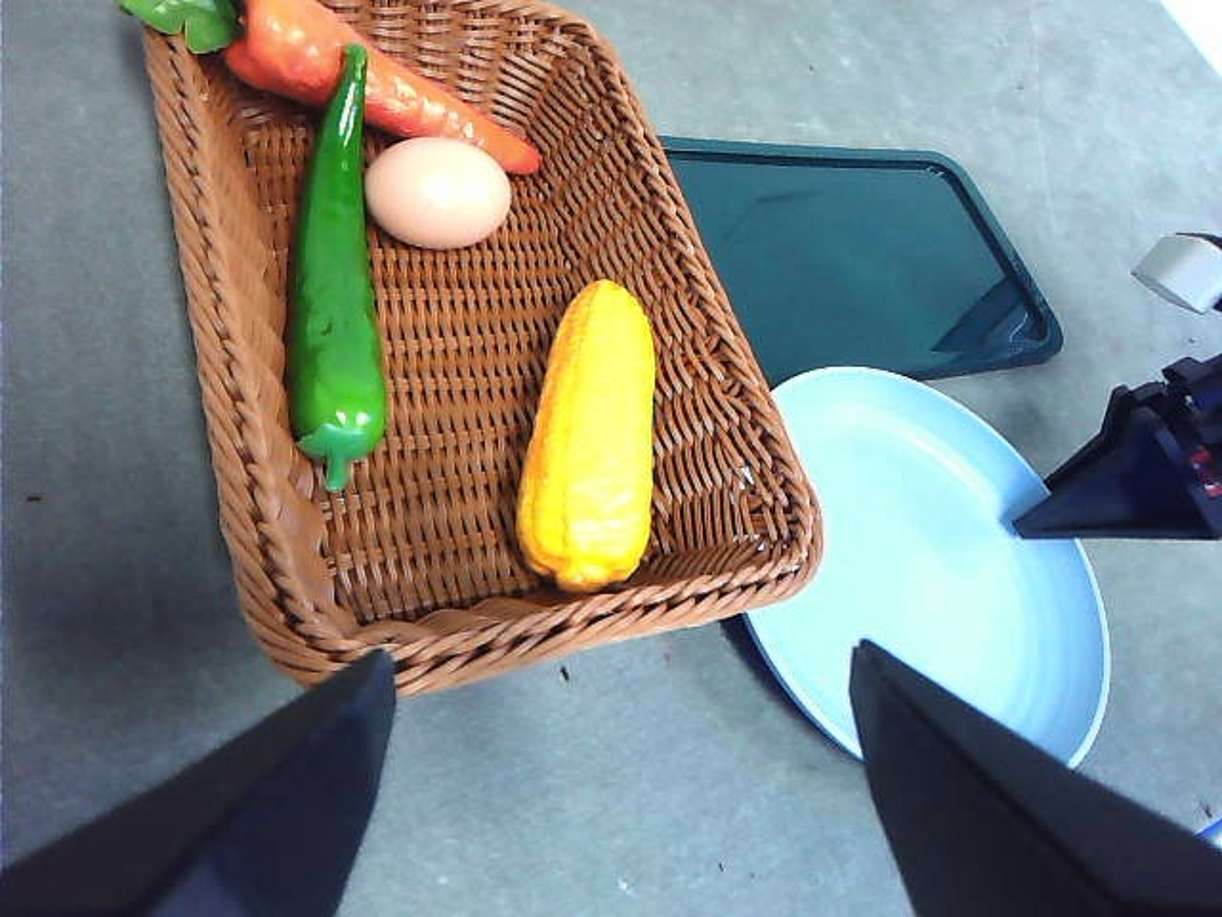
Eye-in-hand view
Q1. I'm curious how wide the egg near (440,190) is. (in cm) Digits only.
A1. 5.9

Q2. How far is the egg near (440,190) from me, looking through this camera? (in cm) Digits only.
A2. 35.0

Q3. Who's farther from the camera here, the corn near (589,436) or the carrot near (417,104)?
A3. carrot

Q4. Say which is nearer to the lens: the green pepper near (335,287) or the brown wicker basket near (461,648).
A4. brown wicker basket

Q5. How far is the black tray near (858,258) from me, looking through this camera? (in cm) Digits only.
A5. 51.4

